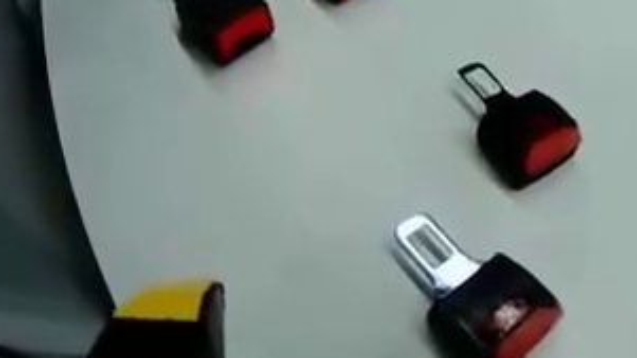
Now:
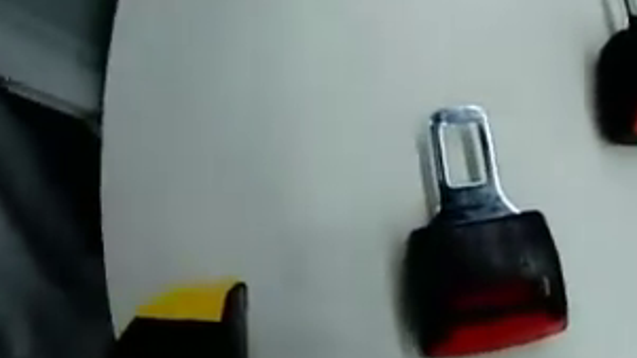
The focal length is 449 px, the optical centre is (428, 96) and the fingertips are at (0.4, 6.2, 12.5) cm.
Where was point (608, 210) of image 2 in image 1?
[541, 232]
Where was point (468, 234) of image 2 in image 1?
[464, 288]
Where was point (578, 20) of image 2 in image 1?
[447, 121]
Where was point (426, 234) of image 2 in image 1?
[437, 303]
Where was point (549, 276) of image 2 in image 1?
[533, 288]
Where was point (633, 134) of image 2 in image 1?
[528, 176]
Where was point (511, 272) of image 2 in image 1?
[508, 298]
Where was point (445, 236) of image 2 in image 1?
[450, 297]
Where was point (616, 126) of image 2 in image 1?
[515, 176]
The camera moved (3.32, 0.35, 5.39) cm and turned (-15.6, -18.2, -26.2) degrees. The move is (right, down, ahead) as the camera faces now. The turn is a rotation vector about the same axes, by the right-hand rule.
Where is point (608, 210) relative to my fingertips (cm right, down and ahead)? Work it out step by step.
Same point in image 1: (541, 232)
Lens distortion: too large to triangulate
Depth by eye: about 16.6 cm
Right of the camera: about 7.2 cm
Down from the camera: about 4.6 cm
Offset = (right, down, depth) - fingertips = (7.2, 4.6, 16.6) - (0.4, 6.2, 12.5) = (6.8, -1.6, 4.1) cm
Between the fingers? no
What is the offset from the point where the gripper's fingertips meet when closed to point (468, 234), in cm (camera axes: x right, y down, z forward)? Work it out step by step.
Same point in image 1: (464, 288)
Lens distortion: too large to triangulate
Depth by eye: about 13.8 cm
Right of the camera: about 1.3 cm
Down from the camera: about 4.4 cm
Offset = (right, down, depth) - fingertips = (1.3, 4.4, 13.8) - (0.4, 6.2, 12.5) = (0.9, -1.8, 1.3) cm
Between the fingers? maybe
